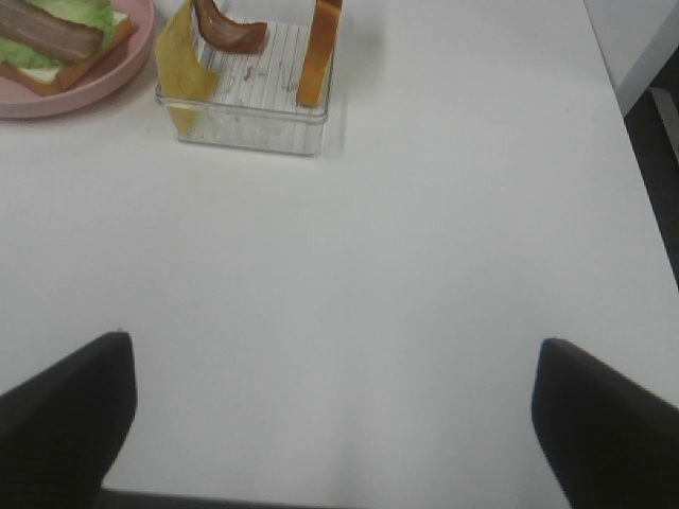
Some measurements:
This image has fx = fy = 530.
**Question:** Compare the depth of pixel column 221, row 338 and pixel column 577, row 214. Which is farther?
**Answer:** pixel column 577, row 214

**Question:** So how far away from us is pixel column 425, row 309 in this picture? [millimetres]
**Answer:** 378

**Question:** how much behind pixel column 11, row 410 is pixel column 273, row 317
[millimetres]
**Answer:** 282

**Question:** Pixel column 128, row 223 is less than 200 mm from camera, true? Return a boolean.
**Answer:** False

